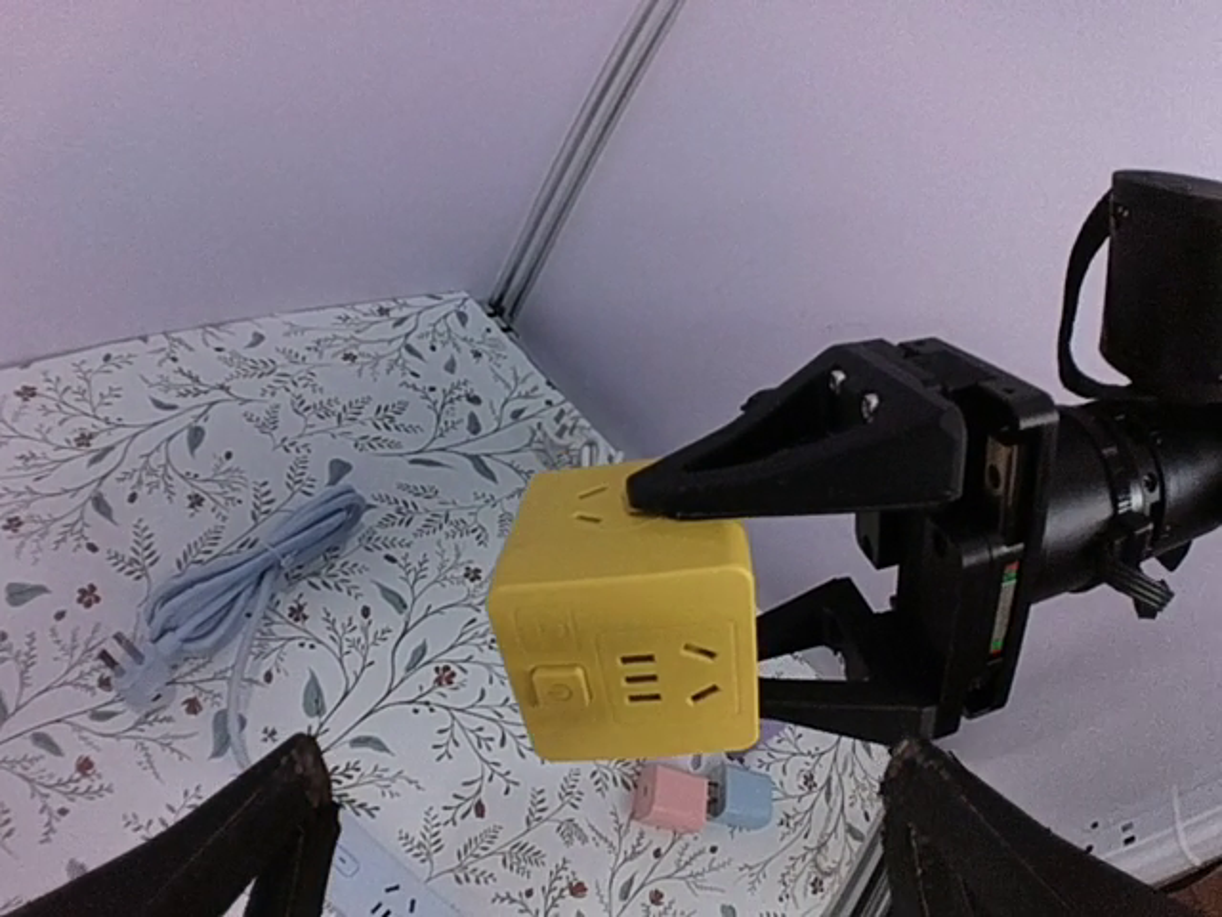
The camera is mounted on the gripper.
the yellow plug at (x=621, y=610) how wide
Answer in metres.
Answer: 0.058 m or so.
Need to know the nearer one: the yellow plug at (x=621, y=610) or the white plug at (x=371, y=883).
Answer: the yellow plug
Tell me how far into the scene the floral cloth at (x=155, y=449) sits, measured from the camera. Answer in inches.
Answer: It's roughly 16.0 in from the lens.
